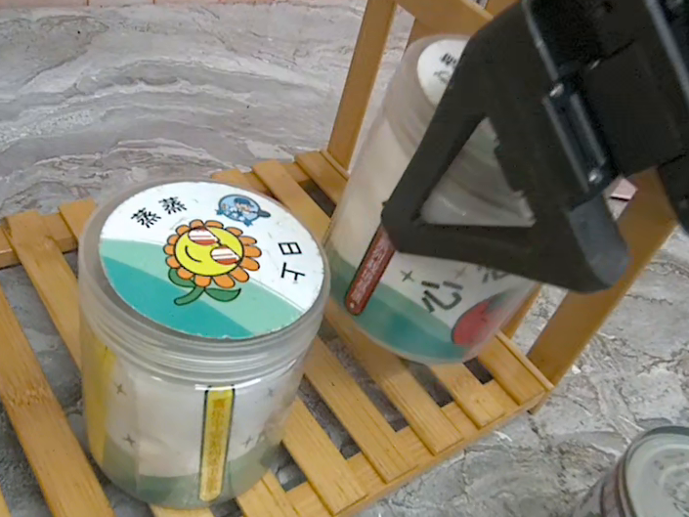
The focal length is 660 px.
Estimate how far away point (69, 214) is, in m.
0.34
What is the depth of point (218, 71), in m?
0.51
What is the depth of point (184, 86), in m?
0.49
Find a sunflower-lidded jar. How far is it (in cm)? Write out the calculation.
Pixel: (200, 265)
Edge pixels: (202, 181), (202, 505)
Apparent size = 505 - 181 = 324 px
Physical size: about 11.0 cm
Depth = focal length * physical size / apparent size = 660 * 11.0 / 324 = 22.4 cm
